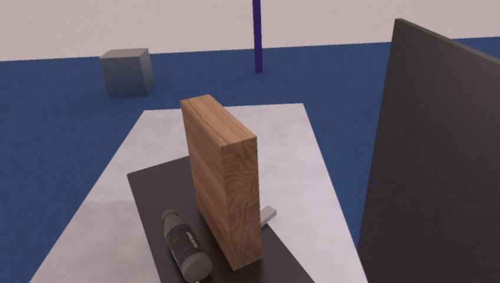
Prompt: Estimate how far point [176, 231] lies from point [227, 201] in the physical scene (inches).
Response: about 6.0 in

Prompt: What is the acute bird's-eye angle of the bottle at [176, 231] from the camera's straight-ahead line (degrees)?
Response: about 29 degrees

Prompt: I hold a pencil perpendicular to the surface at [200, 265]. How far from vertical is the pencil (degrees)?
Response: about 90 degrees

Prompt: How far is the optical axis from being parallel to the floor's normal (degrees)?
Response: about 60 degrees

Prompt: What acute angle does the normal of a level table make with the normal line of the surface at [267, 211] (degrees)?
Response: about 1 degree

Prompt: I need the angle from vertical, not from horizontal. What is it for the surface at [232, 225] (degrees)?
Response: about 0 degrees

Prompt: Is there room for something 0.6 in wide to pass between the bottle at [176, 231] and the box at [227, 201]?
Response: yes

